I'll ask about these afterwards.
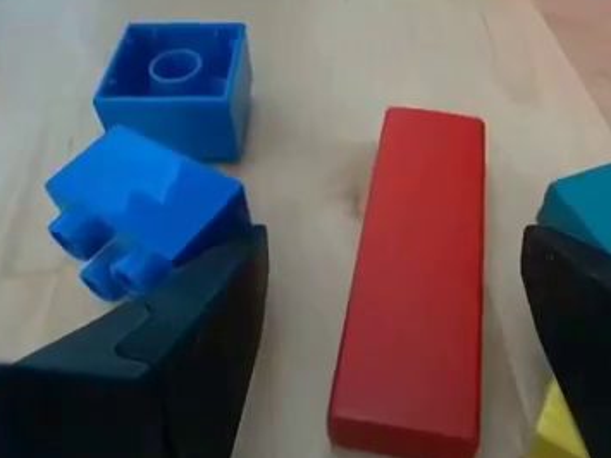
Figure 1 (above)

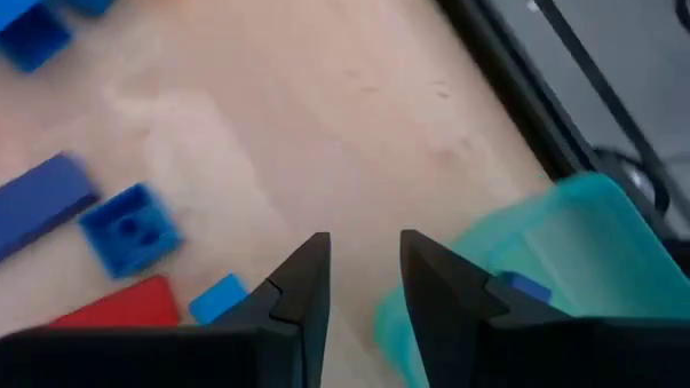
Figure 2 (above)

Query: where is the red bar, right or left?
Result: left
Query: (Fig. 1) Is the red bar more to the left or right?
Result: right
